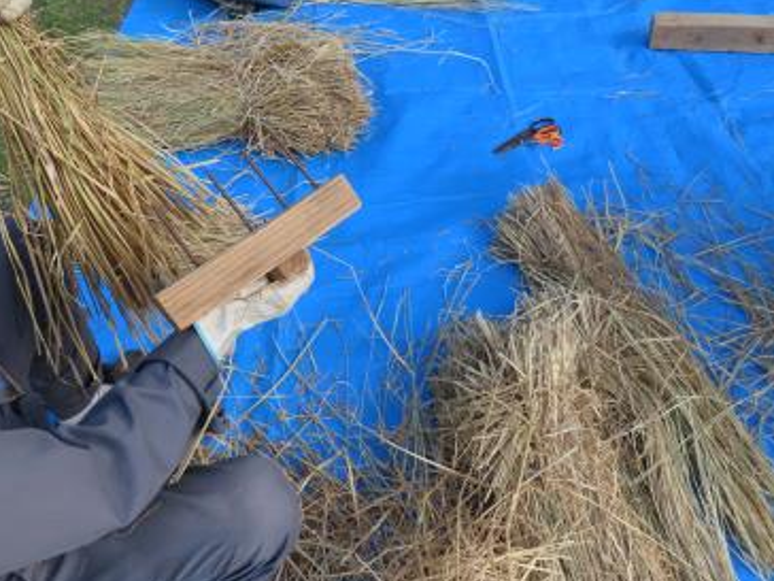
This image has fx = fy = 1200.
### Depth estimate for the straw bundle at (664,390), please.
Around 191.1 cm.

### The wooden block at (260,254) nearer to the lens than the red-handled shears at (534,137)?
Yes.

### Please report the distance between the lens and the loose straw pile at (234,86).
Around 274.7 cm.

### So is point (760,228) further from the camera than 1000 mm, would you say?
Yes.

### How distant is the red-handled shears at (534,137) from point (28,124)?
Estimated: 127.7 cm.

